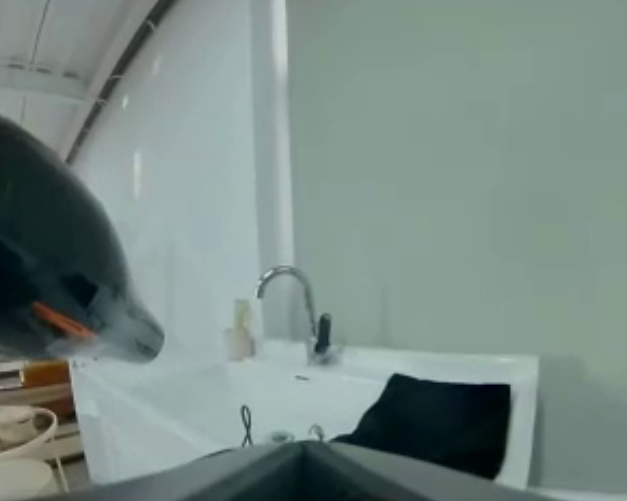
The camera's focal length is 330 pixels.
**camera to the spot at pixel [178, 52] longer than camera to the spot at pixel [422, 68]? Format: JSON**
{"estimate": true}

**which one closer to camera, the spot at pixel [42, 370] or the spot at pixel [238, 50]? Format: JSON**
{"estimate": "spot at pixel [238, 50]"}

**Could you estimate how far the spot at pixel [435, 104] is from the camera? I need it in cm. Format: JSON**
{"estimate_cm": 86}

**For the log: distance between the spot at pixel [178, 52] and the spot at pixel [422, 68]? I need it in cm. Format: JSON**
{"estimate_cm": 140}

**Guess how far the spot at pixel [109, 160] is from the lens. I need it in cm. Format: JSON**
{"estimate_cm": 232}

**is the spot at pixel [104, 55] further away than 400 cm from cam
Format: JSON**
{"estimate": false}

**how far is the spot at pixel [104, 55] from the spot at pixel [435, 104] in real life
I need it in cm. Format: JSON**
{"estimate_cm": 280}

